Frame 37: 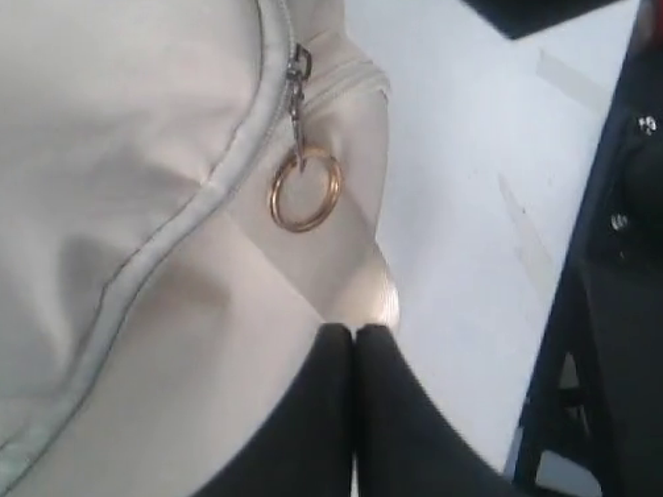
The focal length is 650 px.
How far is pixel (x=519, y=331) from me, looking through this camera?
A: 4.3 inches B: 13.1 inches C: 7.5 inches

B

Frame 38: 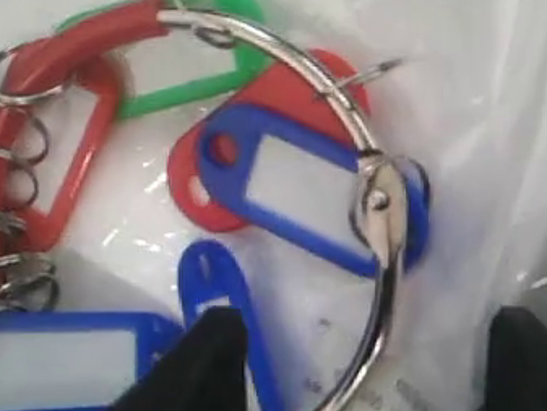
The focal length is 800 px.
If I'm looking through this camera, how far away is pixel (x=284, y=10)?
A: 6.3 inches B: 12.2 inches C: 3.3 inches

A

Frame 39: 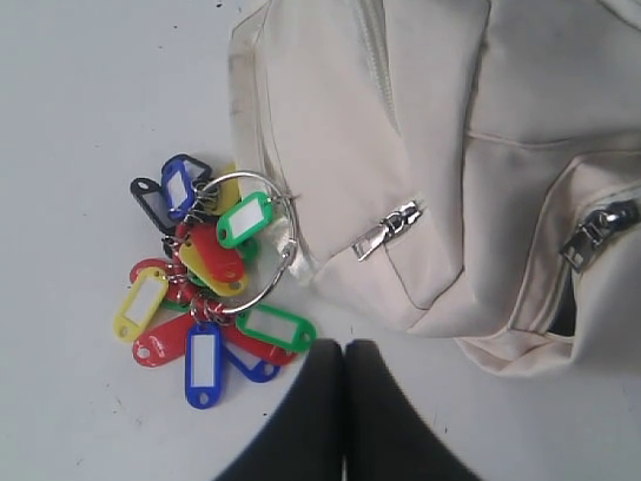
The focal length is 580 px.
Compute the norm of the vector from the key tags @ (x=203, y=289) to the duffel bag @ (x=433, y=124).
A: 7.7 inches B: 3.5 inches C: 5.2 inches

A

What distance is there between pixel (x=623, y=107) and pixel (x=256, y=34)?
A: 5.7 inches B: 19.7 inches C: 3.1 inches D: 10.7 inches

D

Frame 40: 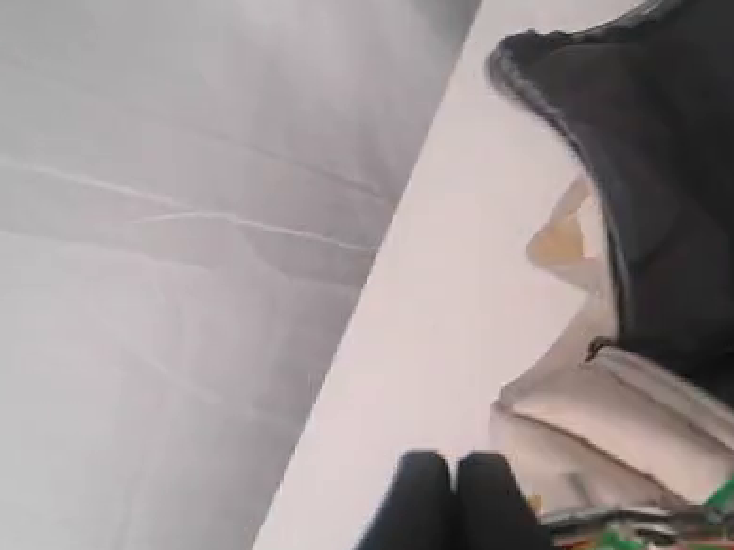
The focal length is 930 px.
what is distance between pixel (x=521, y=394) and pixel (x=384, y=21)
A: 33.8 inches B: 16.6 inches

B

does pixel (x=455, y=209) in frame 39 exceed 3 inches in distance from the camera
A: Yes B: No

A

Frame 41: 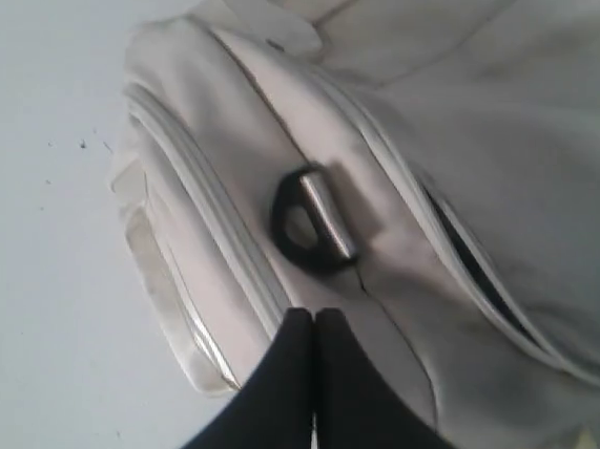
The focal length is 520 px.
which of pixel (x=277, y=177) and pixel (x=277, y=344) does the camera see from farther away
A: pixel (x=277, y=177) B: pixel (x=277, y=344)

A

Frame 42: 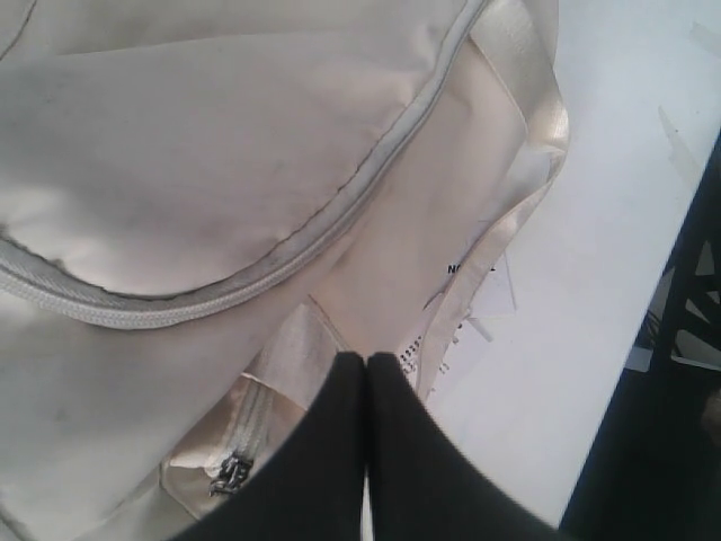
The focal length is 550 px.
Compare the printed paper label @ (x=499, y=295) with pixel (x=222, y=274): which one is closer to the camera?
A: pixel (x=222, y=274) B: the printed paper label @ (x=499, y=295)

A

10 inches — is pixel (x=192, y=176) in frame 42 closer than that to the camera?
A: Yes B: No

A

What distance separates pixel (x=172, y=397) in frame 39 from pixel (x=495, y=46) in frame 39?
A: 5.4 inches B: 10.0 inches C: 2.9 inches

B

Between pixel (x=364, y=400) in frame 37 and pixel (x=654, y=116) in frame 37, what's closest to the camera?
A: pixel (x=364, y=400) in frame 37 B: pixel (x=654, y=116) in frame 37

A

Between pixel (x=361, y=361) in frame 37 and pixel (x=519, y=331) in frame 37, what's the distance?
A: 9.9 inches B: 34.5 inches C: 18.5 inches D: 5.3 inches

A

